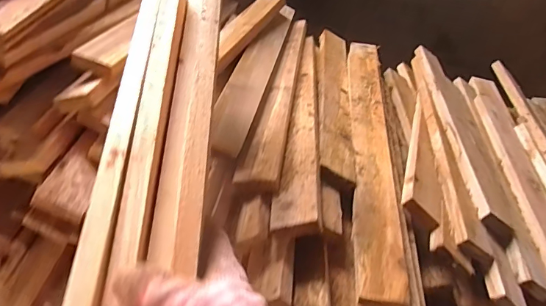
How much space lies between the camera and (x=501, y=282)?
50.8 cm

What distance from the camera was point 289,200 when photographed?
1.542 feet

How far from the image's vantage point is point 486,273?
53.1cm

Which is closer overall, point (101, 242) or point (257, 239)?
point (101, 242)

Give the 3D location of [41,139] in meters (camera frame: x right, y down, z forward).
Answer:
(-0.264, -0.015, 0.489)

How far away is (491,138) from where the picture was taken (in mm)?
784

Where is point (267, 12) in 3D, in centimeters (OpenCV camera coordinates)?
(-0.9, -25.8, 76.6)

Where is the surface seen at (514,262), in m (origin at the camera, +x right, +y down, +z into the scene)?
(0.314, 0.142, 0.559)

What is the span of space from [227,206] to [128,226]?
6.37 inches

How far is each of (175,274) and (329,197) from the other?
0.839 ft

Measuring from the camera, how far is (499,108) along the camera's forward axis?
0.864m

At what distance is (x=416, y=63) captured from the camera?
0.890 m

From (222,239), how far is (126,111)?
136 millimetres

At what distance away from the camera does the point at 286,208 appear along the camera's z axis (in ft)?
1.512

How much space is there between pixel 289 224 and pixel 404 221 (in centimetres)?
17.2

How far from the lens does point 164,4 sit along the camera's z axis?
430 millimetres

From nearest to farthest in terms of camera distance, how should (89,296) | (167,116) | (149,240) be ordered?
(89,296) → (149,240) → (167,116)

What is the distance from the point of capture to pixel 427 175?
24.92 inches

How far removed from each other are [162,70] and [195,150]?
0.090 metres

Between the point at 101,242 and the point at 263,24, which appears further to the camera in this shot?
the point at 263,24

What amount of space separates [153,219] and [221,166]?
0.166 meters

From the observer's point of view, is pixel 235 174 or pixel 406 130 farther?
pixel 406 130

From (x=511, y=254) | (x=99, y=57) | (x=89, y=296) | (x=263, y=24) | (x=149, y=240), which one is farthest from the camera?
(x=263, y=24)
